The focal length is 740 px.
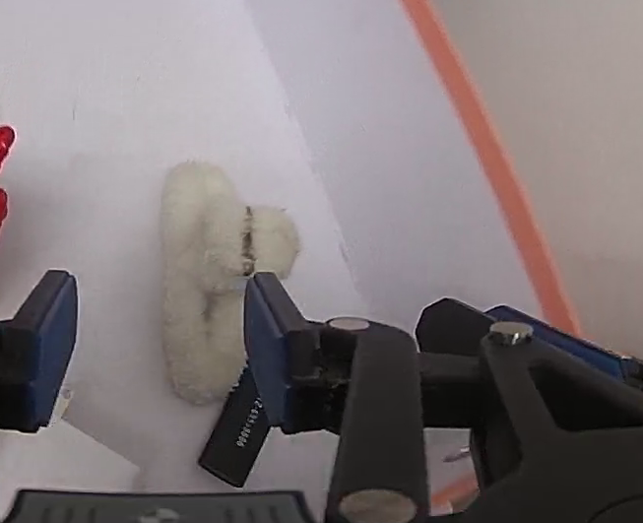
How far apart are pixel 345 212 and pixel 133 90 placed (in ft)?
0.408

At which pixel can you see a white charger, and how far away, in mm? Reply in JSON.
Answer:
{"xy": [70, 450], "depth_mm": 253}

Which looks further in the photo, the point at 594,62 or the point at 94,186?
the point at 594,62

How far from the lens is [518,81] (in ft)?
1.573

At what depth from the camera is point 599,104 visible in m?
0.439

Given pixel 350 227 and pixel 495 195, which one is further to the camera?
pixel 350 227

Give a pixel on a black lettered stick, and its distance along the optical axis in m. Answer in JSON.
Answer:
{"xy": [240, 426], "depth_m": 0.315}

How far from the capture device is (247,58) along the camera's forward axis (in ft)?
1.346

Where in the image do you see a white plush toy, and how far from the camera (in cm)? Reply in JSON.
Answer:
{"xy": [214, 277], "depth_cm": 29.8}

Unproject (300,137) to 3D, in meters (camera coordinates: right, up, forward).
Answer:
(-0.011, 0.067, 0.407)

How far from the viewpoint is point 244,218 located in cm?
29.7

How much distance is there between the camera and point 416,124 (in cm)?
34.5

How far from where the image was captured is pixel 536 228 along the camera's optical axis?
0.305 metres

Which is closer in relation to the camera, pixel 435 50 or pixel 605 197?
pixel 435 50

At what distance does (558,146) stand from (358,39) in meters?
0.172

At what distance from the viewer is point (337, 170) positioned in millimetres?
391

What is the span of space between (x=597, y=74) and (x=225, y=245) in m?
0.276

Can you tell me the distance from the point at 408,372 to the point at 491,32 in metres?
0.439

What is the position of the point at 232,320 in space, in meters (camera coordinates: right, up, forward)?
(-0.037, -0.025, 0.317)

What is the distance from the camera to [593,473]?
0.239 feet
